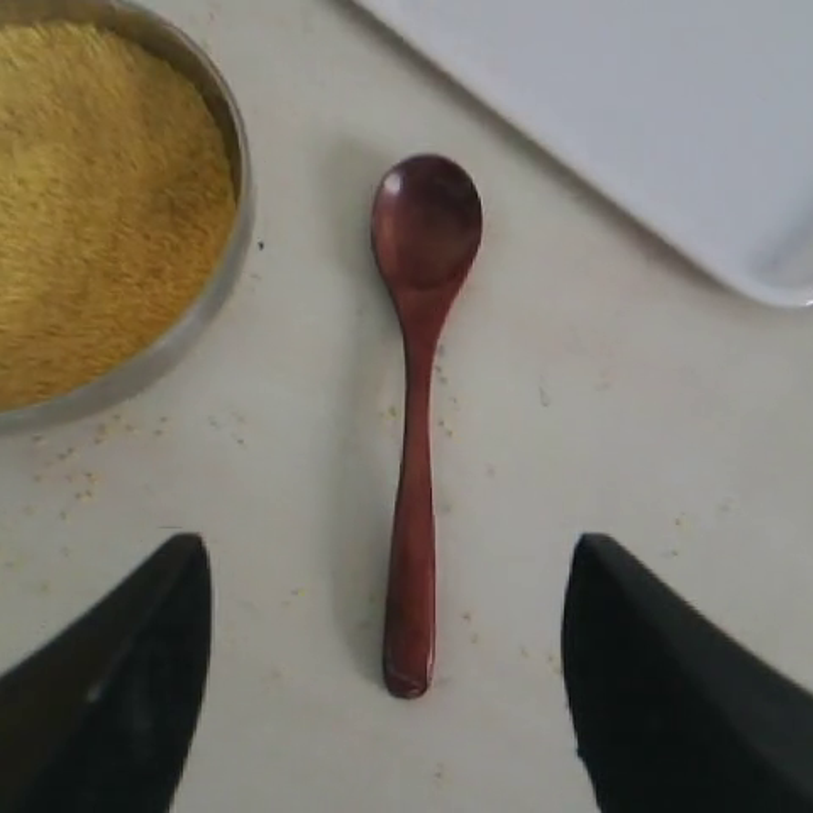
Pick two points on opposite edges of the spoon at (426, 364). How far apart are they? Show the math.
Real size ≈ 17.8 cm
Edges: (426, 154), (426, 688)
Size in pixels = 688 - 154 = 534 px
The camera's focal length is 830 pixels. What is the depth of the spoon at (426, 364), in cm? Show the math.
Depth = focal length · real size / size in pixels = 830 · 17.8 / 534 = 27.7 cm
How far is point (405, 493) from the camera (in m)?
0.27
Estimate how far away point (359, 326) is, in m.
0.29
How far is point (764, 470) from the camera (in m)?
0.28
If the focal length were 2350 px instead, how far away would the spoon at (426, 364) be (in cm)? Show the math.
Depth = focal length · real size / size in pixels = 2350 · 17.8 / 534 = 78.3 cm
